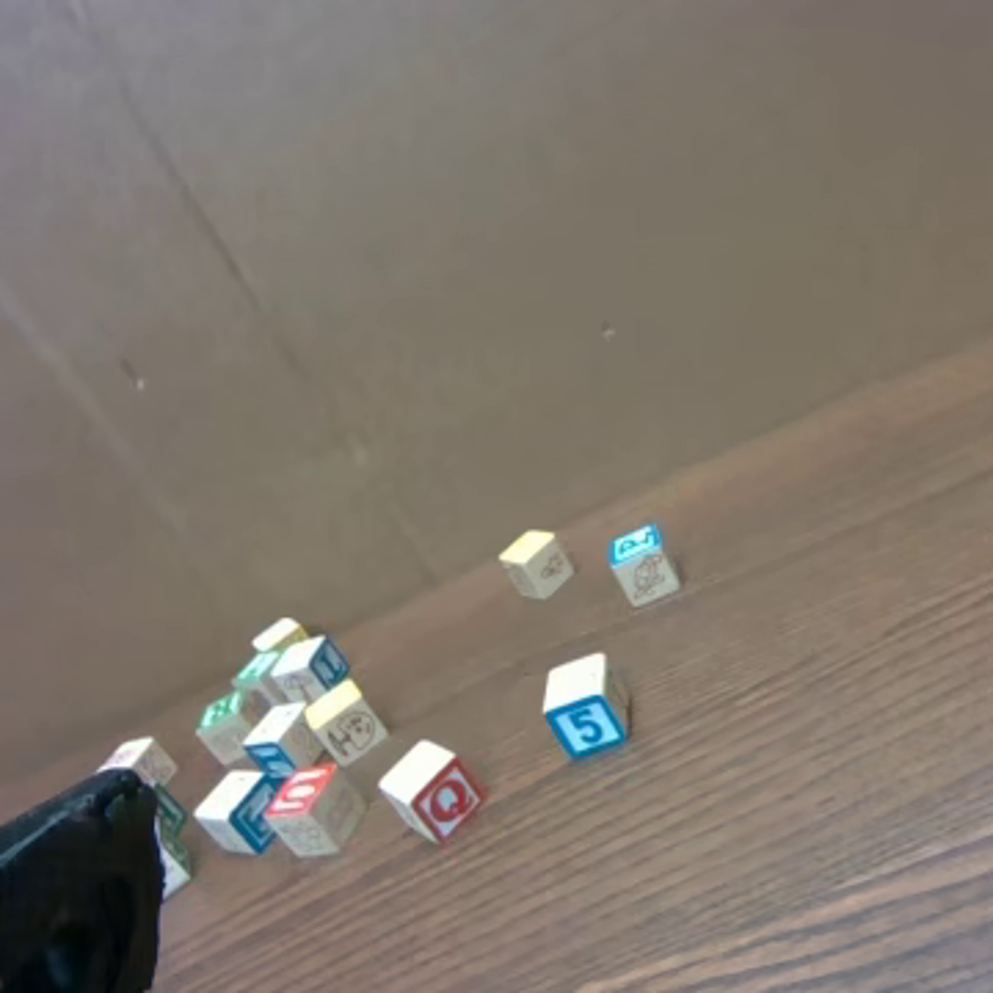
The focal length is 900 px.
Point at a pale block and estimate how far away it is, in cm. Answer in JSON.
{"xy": [318, 804], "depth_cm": 42.3}
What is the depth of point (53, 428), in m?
0.600
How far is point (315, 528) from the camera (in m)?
0.640
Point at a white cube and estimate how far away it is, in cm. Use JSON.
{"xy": [539, 566], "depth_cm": 55.1}
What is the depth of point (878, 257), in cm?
58.4
